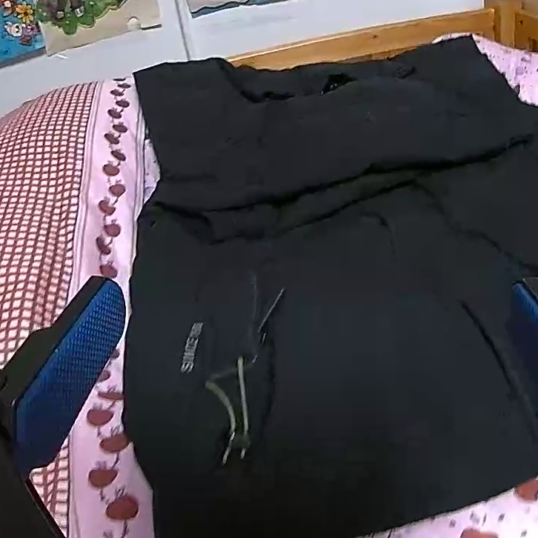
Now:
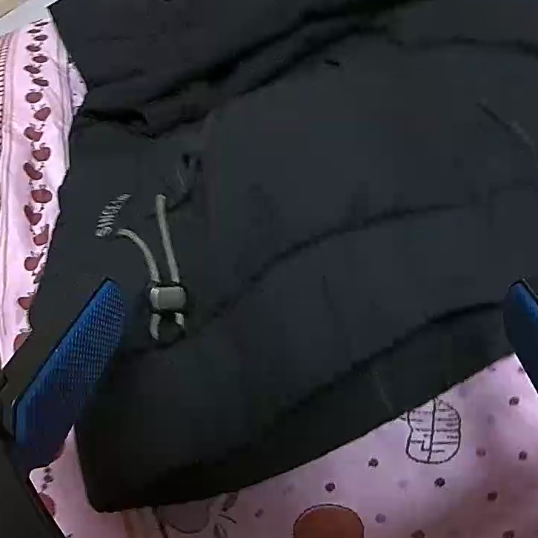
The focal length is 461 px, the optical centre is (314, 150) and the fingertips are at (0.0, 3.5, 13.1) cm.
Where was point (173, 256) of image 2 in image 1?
[246, 412]
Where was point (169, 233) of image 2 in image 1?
[245, 395]
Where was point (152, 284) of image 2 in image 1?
[232, 430]
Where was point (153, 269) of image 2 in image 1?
[232, 420]
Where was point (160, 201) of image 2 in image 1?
[240, 363]
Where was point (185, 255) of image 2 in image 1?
[254, 413]
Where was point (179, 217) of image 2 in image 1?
[253, 380]
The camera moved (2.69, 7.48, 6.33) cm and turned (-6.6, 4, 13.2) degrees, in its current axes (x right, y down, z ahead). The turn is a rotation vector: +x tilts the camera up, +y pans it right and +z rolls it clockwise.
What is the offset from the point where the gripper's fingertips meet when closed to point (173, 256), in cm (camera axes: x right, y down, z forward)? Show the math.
Match in image 1: (246, 412)
Lens distortion: too large to triangulate
Depth: about 14.3 cm
Right of the camera: about -4.6 cm
Down from the camera: about 3.4 cm
From the fingertips = (right, down, depth) - fingertips = (-4.6, 3.4, 14.3) - (0.0, 3.5, 13.1) = (-4.6, -0.1, 1.2) cm
Between the fingers? maybe
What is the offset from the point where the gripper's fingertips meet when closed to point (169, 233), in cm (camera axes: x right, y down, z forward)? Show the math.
Match in image 1: (245, 395)
Lens distortion: too large to triangulate
Depth: about 15.0 cm
Right of the camera: about -4.9 cm
Down from the camera: about 2.8 cm
From the fingertips = (right, down, depth) - fingertips = (-4.9, 2.8, 15.0) - (0.0, 3.5, 13.1) = (-4.9, -0.7, 1.9) cm
Between the fingers? no
